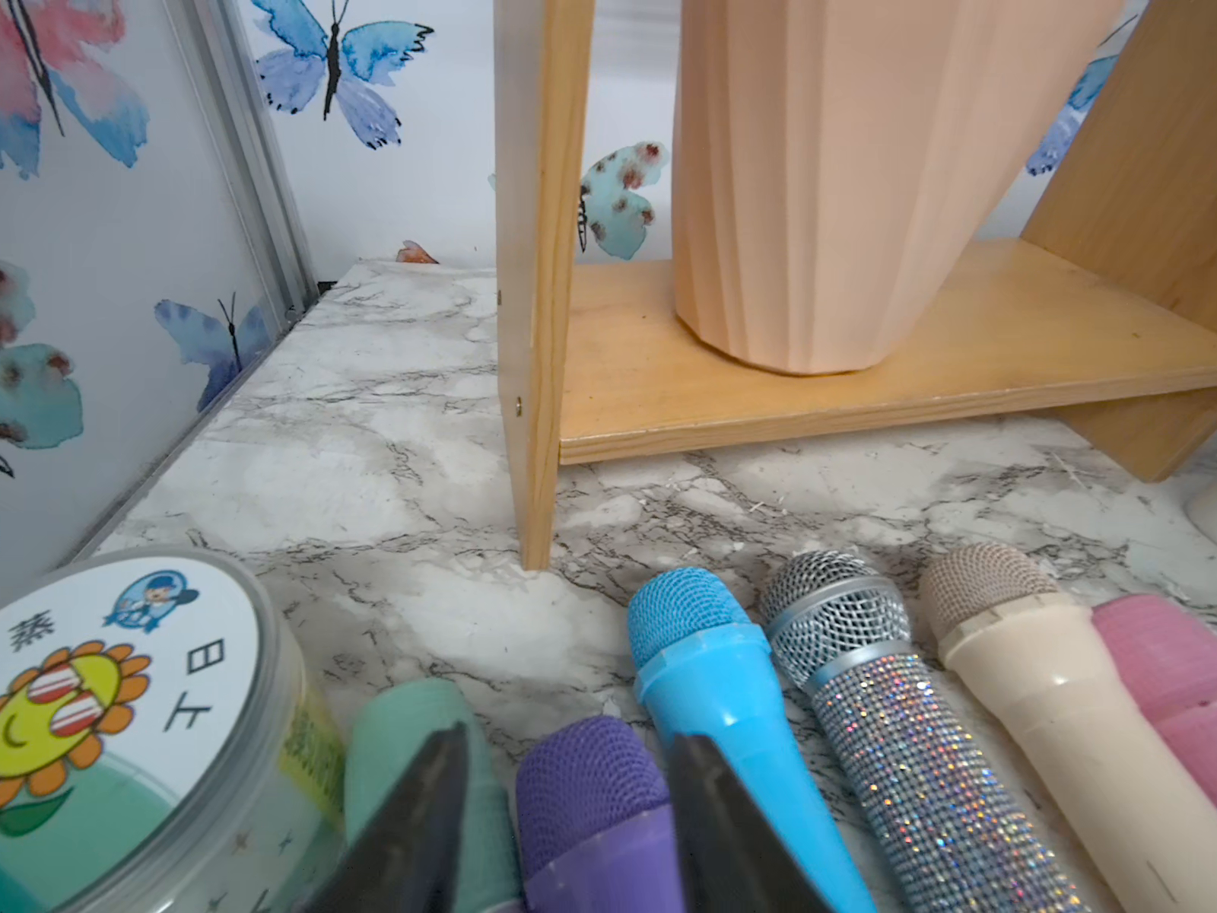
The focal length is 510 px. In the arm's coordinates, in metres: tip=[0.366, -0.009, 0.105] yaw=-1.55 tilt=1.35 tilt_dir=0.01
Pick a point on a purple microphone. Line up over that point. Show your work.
Purple microphone: pixel (596, 828)
Where the gripper would land: (562, 851)
Gap right in the picture ≈ 0.008 m
Gap up in the picture ≈ 0.005 m
Picture right, in the arm's axes = (cos(yaw), sin(yaw)) = (cos(-1.55), sin(-1.55)) = (0.021, -1.000)
Picture up, in the arm's axes = (-sin(yaw), cos(yaw)) = (1.000, 0.021)
Move = gap right × picture right + gap up × picture up = 0.008 × (0.021, -1.000) + 0.005 × (1.000, 0.021) = (0.005, -0.008) m
New position = tip + move = (0.366, -0.009) + (0.005, -0.008) = (0.371, -0.017) m
Length of the move = √(0.005² + (-0.008)²) = 0.009 m
Lined up before moving (within 0.02 m)? 0.009 < 0.02, so yes
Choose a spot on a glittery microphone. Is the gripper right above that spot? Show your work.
Glittery microphone: pixel (967, 854)
Where the gripper would land: (562, 851)
Gap right in the picture ≈ 0.111 m
Gap up in the picture ≈ 0.003 m
Picture right, in the arm's axes = (cos(yaw), sin(yaw)) = (cos(-1.55), sin(-1.55)) = (0.021, -1.000)
Picture up, in the arm's axes = (-sin(yaw), cos(yaw)) = (1.000, 0.021)
Move = gap right × picture right + gap up × picture up = 0.111 × (0.021, -1.000) + 0.003 × (1.000, 0.021) = (0.005, -0.111) m
New position = tip + move = (0.366, -0.009) + (0.005, -0.111) = (0.371, -0.120) m
Length of the move = √(0.005² + (-0.111)²) = 0.111 m
Lined up (within 0.02 m)? 0.111 ≥ 0.02, so no
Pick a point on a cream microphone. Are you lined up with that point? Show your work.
Cream microphone: pixel (1027, 654)
Where the gripper would land: (562, 851)
Gap right in the picture ≈ 0.160 m
Gap up in the picture ≈ 0.055 m
Picture right, in the arm's axes = (cos(yaw), sin(yaw)) = (cos(-1.55), sin(-1.55)) = (0.021, -1.000)
Picture up, in the arm's axes = (-sin(yaw), cos(yaw)) = (1.000, 0.021)
Move = gap right × picture right + gap up × picture up = 0.160 × (0.021, -1.000) + 0.055 × (1.000, 0.021) = (0.058, -0.159) m
New position = tip + move = (0.366, -0.009) + (0.058, -0.159) = (0.424, -0.168) m
Length of the move = √(0.058² + (-0.159)²) = 0.169 m
Lined up (within 0.02 m)? 0.169 ≥ 0.02, so no
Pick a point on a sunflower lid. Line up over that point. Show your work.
Sunflower lid: pixel (34, 752)
Where the gripper would land: (562, 851)
Gap right in the picture ≈ -0.106 m
Gap up in the picture ≈ 0.003 m
Picture right, in the arm's axes = (cos(yaw), sin(yaw)) = (cos(-1.55), sin(-1.55)) = (0.021, -1.000)
Picture up, in the arm's axes = (-sin(yaw), cos(yaw)) = (1.000, 0.021)
Move = gap right × picture right + gap up × picture up = -0.106 × (0.021, -1.000) + 0.003 × (1.000, 0.021) = (0.001, 0.106) m
New position = tip + move = (0.366, -0.009) + (0.001, 0.106) = (0.367, 0.097) m
Length of the move = √(0.001² + 0.106²) = 0.106 m
Lined up before moving (within 0.02 m)? 0.106 ≥ 0.02, so no
